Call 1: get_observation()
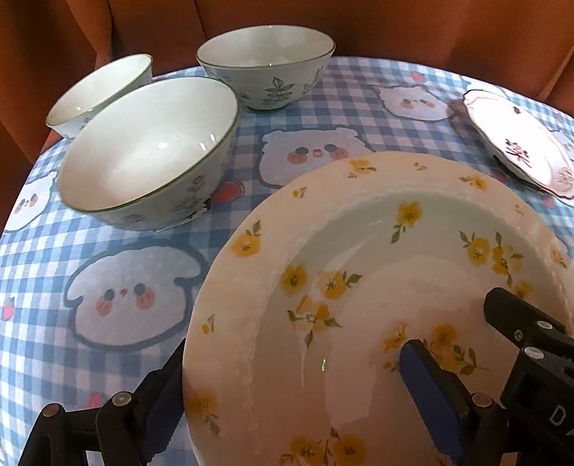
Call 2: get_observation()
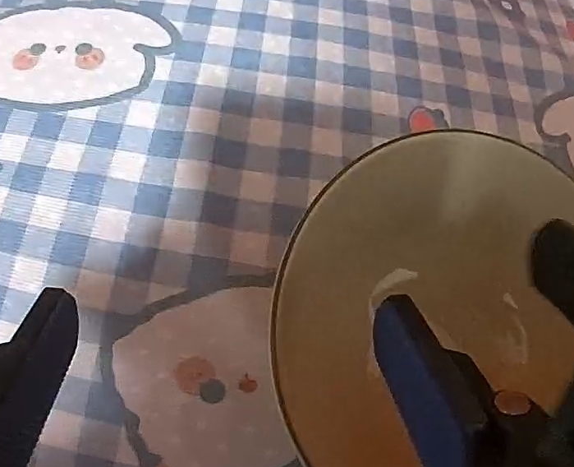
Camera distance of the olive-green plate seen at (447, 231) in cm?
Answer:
16.6 centimetres
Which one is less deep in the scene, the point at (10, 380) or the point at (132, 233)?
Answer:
The point at (10, 380)
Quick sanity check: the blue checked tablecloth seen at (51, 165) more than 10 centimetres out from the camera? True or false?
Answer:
True
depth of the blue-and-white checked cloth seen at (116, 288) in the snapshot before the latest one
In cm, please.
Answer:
17.3 centimetres
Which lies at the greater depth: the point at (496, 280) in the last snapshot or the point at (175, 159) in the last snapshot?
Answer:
The point at (175, 159) in the last snapshot
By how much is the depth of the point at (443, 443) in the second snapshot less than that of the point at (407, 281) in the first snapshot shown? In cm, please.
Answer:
4.7 centimetres
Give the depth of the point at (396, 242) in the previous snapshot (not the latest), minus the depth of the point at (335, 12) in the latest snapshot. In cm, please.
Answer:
-14.3 centimetres
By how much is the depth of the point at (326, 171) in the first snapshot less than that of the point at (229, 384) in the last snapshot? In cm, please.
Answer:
5.6 centimetres
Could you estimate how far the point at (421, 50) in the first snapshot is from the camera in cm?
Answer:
32.2 centimetres
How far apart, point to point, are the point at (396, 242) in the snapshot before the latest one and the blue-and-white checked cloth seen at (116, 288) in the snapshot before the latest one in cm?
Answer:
18.4 centimetres
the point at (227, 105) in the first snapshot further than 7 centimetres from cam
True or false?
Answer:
True
